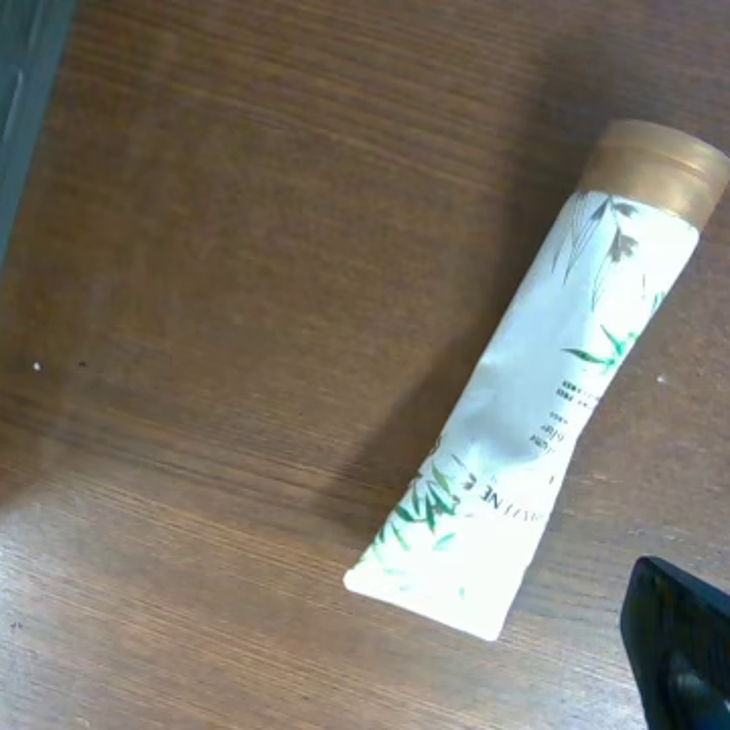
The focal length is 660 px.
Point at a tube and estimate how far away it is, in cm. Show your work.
Position in the image: (445, 564)
Edges: (418, 612), (664, 128)
Size in the image = √((664 − 418)² + (612 − 128)²) = 543 px
Physical size ≈ 20.6 cm
Distance = focal length × physical size / size in the image = 660 × 20.6 / 543 = 25.0 cm
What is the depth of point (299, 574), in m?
0.301
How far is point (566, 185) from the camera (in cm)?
27.8
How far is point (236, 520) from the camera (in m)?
0.302
